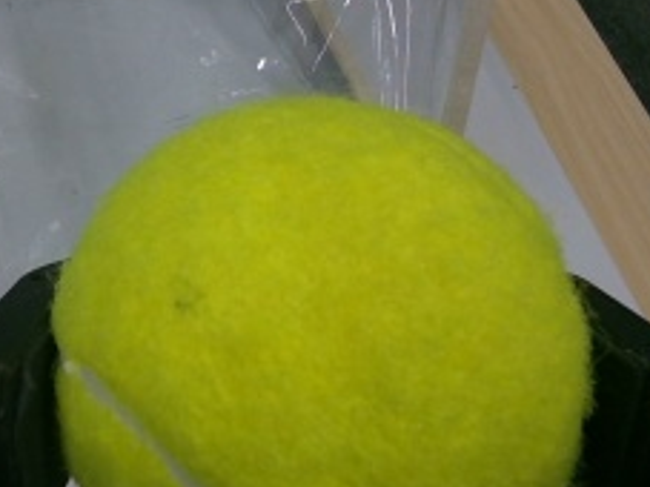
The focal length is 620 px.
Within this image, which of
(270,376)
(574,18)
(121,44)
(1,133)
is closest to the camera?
(270,376)

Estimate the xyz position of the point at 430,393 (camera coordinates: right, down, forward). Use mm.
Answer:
(10, 14, 60)

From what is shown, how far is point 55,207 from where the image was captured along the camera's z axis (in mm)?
300

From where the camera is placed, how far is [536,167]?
37.8 centimetres

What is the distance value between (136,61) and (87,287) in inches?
12.07

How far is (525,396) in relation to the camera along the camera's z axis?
65mm

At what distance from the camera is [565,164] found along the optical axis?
40.8 centimetres

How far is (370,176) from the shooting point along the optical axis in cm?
6.8

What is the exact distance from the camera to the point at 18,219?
0.293 m

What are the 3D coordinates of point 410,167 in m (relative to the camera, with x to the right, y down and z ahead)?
(0.009, -0.008, 0.070)

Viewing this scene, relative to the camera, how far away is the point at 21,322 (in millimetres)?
73

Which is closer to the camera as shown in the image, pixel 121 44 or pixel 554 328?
pixel 554 328

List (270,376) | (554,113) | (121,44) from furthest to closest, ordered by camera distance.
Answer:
(554,113)
(121,44)
(270,376)

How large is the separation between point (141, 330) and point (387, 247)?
0.086 feet

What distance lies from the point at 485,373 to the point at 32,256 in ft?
0.901

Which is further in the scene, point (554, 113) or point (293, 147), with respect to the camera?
point (554, 113)

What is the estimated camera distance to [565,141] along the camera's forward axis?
415mm

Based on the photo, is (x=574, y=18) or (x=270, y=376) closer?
(x=270, y=376)

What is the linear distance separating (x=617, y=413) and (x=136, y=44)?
1.092 feet

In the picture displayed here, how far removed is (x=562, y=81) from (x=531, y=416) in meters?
0.412

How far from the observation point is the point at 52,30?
33.8 centimetres

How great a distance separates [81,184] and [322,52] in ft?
0.529

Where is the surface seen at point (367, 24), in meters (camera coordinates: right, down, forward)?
(0.025, -0.133, 0.388)
